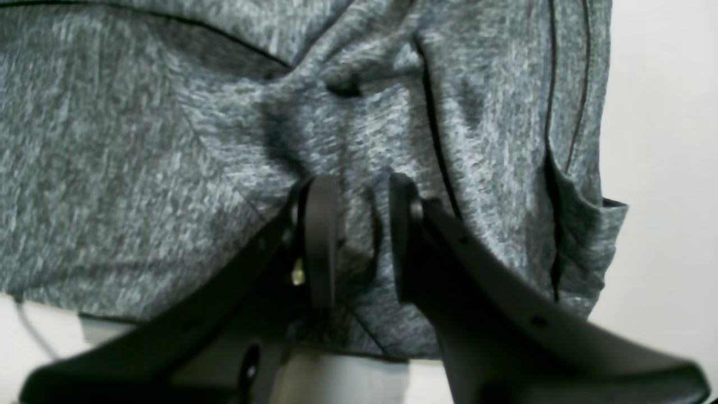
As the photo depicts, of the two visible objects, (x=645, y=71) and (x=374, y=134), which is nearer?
(x=374, y=134)

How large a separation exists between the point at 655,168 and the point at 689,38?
0.08 meters

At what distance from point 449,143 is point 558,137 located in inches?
2.26

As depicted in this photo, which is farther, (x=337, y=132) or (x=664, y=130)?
(x=664, y=130)

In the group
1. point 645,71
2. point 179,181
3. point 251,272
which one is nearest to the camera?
point 251,272

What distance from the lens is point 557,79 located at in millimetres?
134

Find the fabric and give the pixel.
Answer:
(140, 139)

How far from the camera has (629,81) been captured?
0.540 feet

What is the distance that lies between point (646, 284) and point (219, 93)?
254 mm

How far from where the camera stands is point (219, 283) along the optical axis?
67mm

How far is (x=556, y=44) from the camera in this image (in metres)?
0.13

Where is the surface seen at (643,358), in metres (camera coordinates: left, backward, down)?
(-0.042, -0.045, 0.023)

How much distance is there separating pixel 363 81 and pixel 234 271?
0.08 metres

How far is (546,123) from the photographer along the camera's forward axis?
0.14m

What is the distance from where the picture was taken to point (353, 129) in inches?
4.40

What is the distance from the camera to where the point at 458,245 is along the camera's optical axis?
0.247 ft

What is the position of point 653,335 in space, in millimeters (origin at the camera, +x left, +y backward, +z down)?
(-188, -194, 85)

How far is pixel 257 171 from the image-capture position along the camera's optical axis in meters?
0.11
